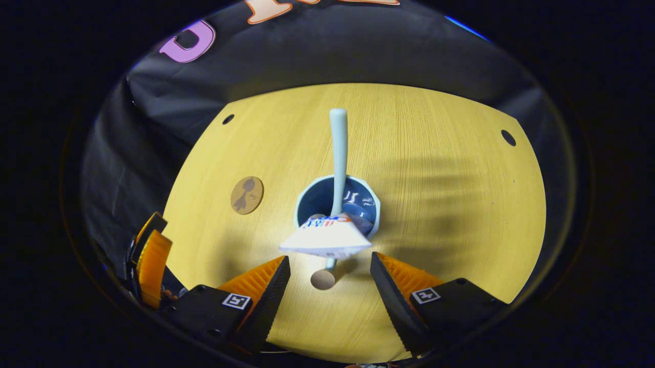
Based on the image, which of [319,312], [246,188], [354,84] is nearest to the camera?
[319,312]

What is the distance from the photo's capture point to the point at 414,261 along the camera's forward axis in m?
0.188

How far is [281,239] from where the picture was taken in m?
0.250

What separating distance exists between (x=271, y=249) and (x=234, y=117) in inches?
20.25

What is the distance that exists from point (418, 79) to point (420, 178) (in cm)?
33.5

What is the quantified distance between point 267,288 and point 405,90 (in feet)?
1.681

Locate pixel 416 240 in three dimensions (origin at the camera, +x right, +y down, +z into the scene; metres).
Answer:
(0.127, 0.086, 0.200)

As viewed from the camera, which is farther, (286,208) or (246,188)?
(246,188)

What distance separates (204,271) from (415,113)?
2.082ft

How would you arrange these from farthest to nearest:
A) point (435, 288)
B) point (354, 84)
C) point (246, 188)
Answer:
point (354, 84) → point (246, 188) → point (435, 288)

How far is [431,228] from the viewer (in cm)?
20.1

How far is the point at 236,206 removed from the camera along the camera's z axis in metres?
0.295

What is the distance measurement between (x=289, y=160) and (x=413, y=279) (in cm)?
29.5

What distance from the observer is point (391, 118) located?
29.8 centimetres

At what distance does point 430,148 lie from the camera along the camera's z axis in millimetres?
250

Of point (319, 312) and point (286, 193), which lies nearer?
point (319, 312)

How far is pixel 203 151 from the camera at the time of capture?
1.400 feet

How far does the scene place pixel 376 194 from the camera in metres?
0.244

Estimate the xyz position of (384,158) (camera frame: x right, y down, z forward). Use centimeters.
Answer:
(9.7, -5.8, 26.5)

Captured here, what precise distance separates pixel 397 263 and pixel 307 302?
178mm

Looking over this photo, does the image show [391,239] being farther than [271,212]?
No

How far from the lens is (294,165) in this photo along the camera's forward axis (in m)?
0.303

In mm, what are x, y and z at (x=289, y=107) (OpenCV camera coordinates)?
(-107, -253, 395)
